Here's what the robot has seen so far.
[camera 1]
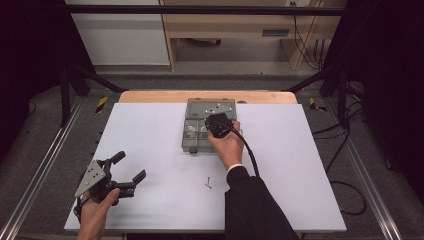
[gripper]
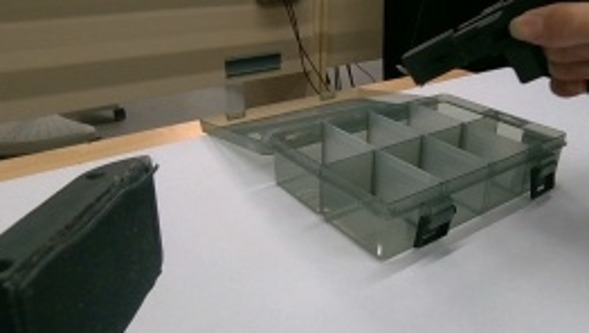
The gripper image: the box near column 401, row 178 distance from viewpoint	32.3cm
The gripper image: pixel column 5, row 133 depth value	176.5cm
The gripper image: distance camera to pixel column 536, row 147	34.5cm
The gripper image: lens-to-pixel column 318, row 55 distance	169.9cm
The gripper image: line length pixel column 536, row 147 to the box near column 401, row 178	11.1cm
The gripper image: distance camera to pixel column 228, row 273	29.0cm
